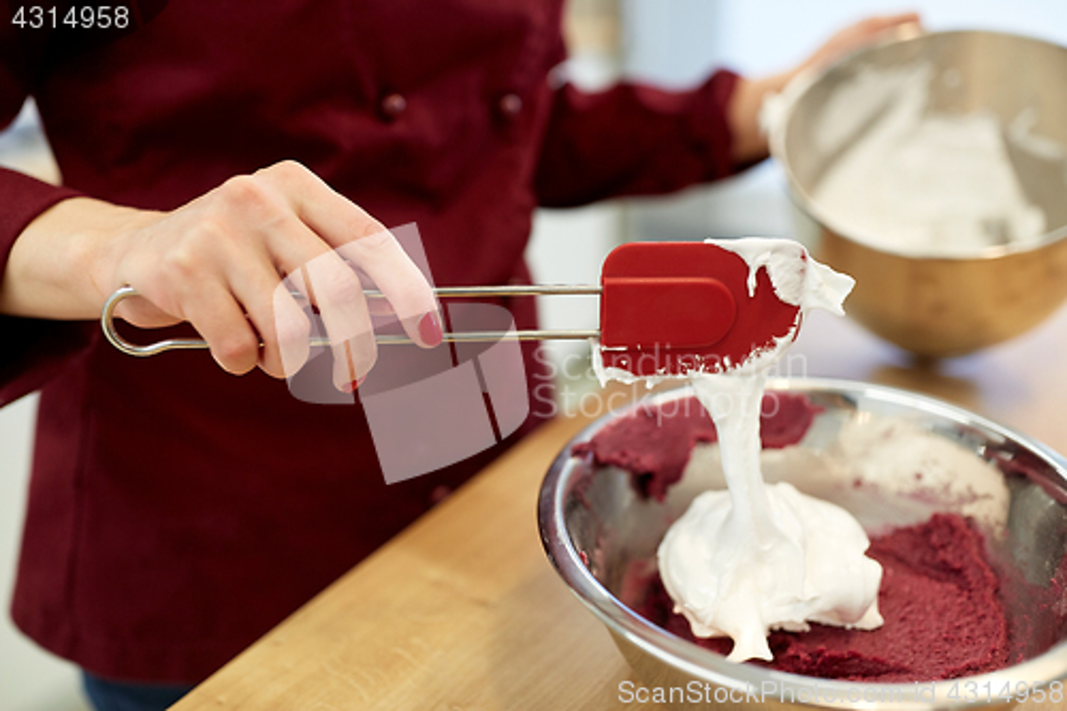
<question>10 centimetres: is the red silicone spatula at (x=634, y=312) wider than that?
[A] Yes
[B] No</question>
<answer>B</answer>
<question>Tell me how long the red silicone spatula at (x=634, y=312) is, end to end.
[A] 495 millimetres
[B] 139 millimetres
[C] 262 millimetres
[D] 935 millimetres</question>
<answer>C</answer>
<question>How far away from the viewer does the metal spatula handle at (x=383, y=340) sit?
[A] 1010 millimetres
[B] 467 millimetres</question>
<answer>B</answer>
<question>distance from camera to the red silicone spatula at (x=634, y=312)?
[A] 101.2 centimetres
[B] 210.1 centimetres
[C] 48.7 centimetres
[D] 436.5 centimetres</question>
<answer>C</answer>
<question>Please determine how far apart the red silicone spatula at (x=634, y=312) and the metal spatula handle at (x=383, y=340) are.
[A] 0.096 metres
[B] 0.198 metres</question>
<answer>A</answer>
